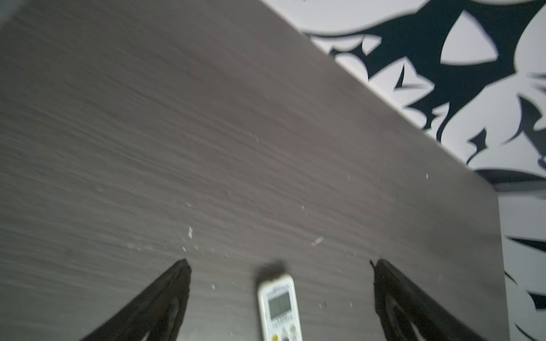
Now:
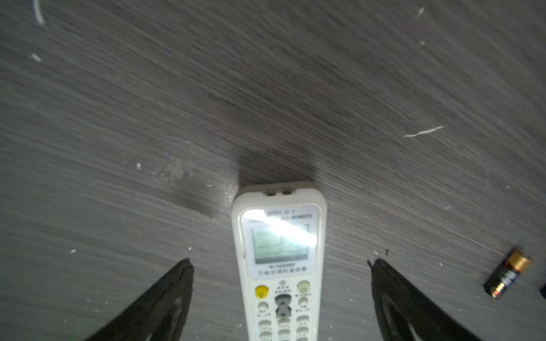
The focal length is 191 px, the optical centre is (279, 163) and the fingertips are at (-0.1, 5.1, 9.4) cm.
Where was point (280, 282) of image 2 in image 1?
[282, 329]
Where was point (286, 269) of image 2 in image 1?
[284, 320]
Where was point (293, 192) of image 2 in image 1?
[279, 278]
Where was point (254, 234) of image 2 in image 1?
[269, 302]
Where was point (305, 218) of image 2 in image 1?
[286, 288]
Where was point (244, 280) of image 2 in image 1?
[266, 332]
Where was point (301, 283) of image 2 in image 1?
[292, 327]
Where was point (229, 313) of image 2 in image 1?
out of view
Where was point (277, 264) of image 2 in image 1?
[280, 318]
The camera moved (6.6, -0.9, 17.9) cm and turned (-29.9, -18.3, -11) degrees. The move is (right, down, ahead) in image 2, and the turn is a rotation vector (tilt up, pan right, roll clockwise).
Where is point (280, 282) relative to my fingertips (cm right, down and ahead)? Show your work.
In image 1: (282, 329)
Lens distortion: small, but non-square pixels can throw off triangulation
Estimated depth ≈ 11.5 cm
Right of the camera ≈ 0.1 cm
Down from the camera ≈ 6.7 cm
Offset = (right, down, depth) - fingertips = (0.1, 6.7, 11.5) - (-0.1, 5.1, 9.4) = (0.2, 1.6, 2.1) cm
Is that point where the fingertips would close? no
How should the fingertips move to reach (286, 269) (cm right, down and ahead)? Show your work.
In image 1: (284, 320)
Lens distortion: small, but non-square pixels can throw off triangulation
Estimated depth ≈ 11.2 cm
Right of the camera ≈ 0.4 cm
Down from the camera ≈ 5.9 cm
Offset = (right, down, depth) - fingertips = (0.4, 5.9, 11.2) - (-0.1, 5.1, 9.4) = (0.5, 0.8, 1.8) cm
Is that point where the fingertips would close? maybe
